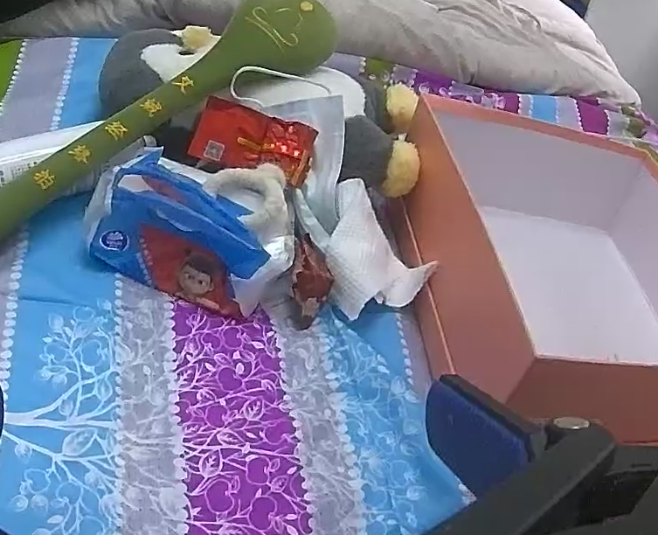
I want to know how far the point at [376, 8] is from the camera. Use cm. 84.3 cm
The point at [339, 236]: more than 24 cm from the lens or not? yes
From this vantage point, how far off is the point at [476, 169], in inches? 27.1 in
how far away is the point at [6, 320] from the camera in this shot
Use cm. 42.2 cm
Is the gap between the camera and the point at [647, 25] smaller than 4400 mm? yes
